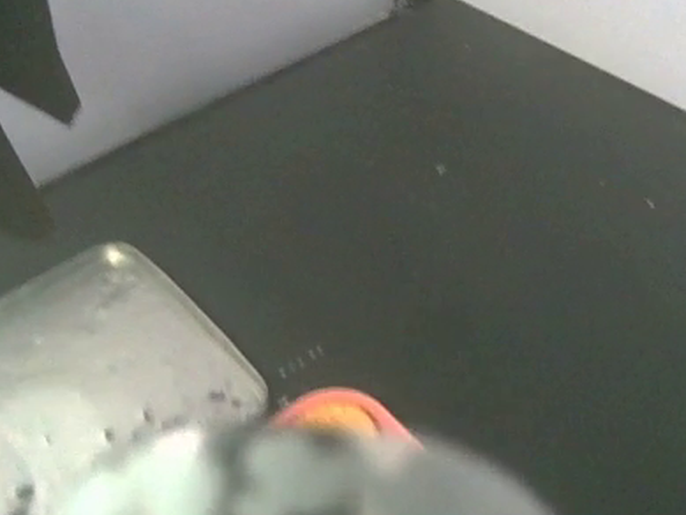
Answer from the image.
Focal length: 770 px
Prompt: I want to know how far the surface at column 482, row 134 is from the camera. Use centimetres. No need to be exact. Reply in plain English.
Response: The surface at column 482, row 134 has a depth from the camera of 60 cm.

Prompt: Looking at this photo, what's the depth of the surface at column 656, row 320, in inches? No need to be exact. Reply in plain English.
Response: The distance from the camera to the surface at column 656, row 320 is 18 in.

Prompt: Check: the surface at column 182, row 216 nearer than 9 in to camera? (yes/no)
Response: no

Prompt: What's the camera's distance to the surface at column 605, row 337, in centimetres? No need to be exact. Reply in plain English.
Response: The z-distance from the camera to the surface at column 605, row 337 is 46 cm.

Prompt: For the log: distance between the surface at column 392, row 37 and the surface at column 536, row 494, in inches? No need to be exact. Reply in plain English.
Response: From the surface at column 392, row 37 to the surface at column 536, row 494 it is 18 in.

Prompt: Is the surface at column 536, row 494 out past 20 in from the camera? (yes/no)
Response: no

